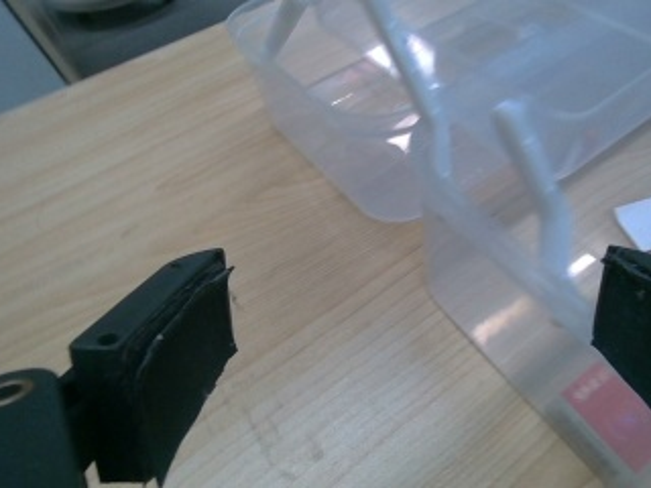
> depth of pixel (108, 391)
The depth is 6.6 centimeters.
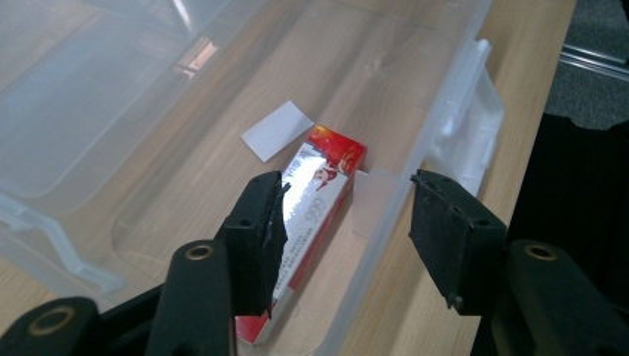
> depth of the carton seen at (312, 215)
The depth is 20.5 centimeters.
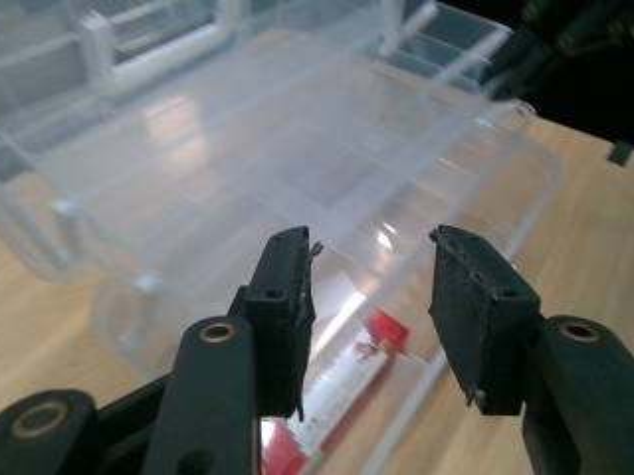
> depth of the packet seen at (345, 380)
The depth is 30.3 centimeters.
